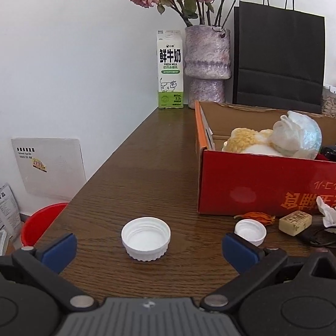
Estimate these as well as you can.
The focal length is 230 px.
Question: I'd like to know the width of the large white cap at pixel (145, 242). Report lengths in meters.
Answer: About 0.040 m.

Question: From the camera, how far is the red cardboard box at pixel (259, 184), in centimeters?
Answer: About 19.4 cm.

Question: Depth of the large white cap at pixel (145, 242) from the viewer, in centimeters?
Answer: About 18.2 cm.

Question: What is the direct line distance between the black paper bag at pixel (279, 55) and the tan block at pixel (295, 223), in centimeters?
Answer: About 51.2 cm.

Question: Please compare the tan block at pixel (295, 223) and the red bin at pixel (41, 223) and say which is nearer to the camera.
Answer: The tan block.

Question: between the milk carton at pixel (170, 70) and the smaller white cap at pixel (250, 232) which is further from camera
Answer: The milk carton.

